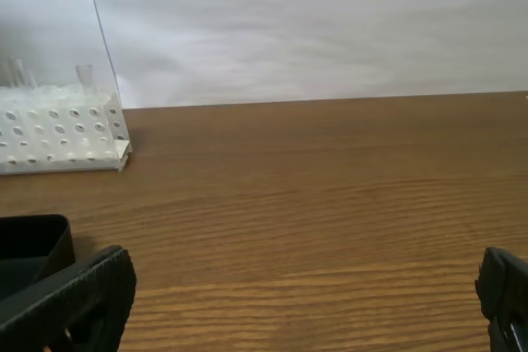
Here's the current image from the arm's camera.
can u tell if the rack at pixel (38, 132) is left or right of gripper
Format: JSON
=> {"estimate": "left"}
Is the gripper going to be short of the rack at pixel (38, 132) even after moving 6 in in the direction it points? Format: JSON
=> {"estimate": true}
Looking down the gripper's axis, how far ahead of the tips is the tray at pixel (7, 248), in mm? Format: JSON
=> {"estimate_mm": 162}
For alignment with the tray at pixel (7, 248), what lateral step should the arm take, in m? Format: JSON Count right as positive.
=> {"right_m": -0.268}
